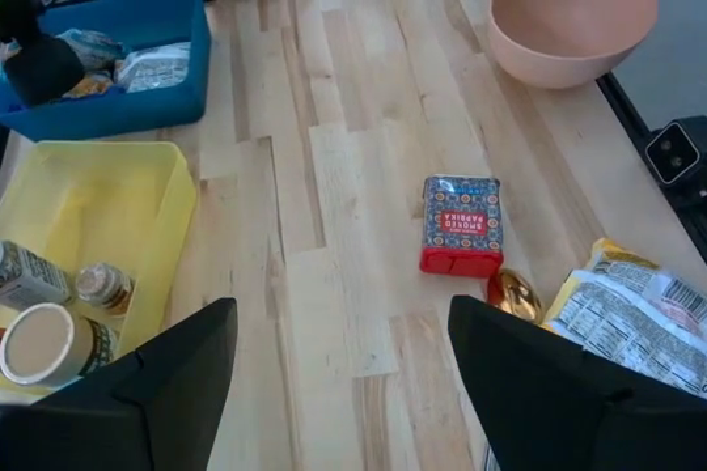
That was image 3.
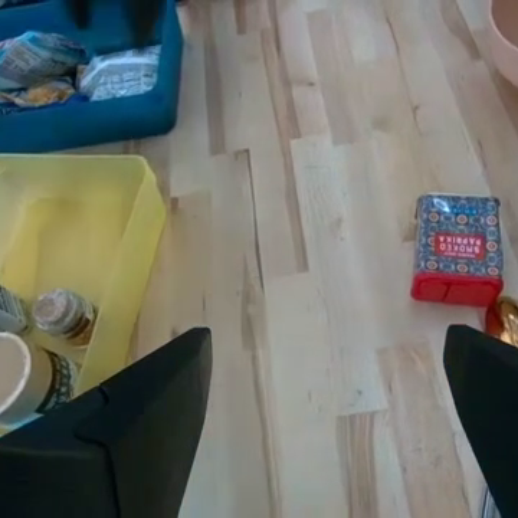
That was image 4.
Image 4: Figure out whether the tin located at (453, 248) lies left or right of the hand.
right

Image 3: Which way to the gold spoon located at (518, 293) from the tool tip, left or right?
right

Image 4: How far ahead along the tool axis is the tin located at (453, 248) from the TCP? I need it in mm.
251 mm

